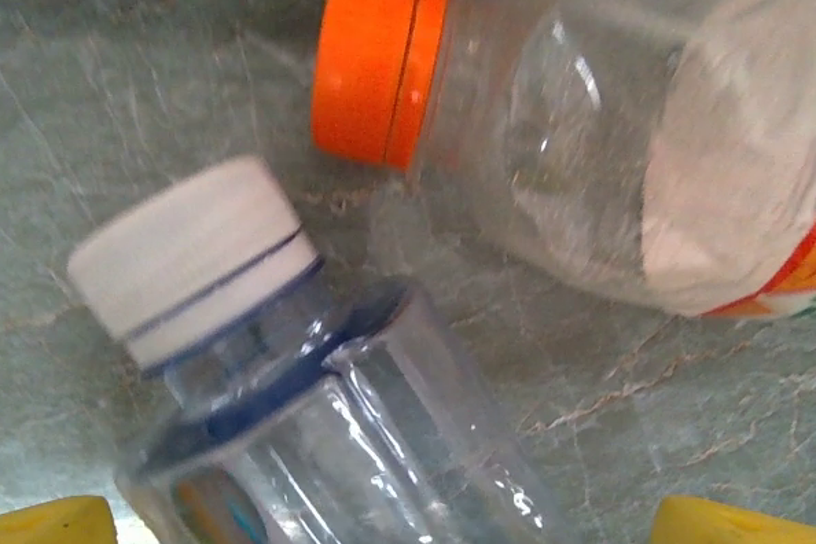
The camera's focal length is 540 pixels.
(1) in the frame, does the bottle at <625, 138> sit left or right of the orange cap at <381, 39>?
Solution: right
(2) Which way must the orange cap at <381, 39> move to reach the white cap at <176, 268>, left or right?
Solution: left
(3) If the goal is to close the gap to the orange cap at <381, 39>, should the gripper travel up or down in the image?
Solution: up
